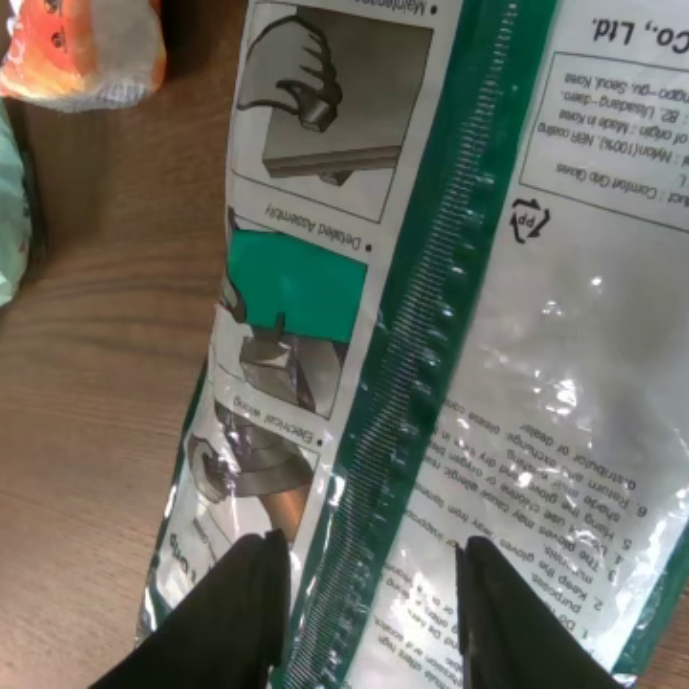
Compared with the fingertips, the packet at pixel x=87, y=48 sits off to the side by 6.9 centimeters to the left.
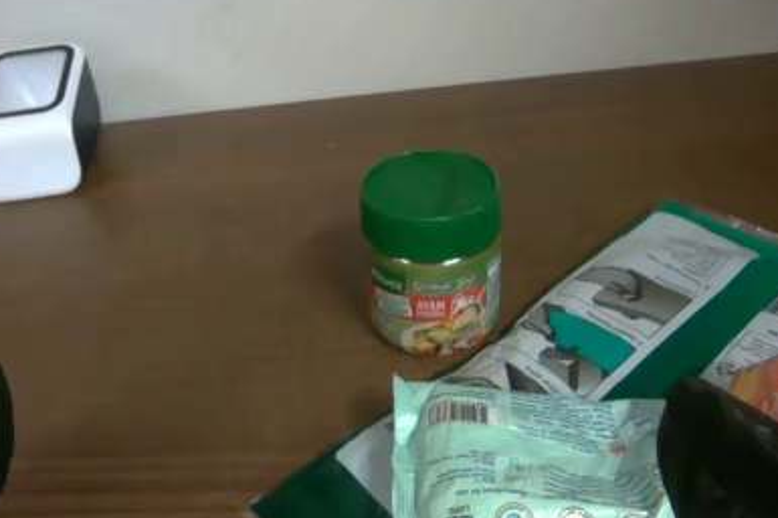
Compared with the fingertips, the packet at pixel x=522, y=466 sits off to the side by 6.9 centimeters to the right.
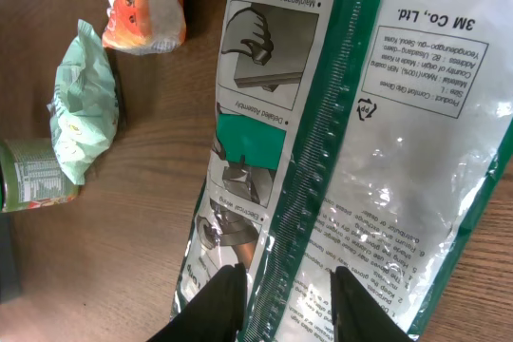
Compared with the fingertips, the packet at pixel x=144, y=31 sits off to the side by 7.0 centimeters to the left.
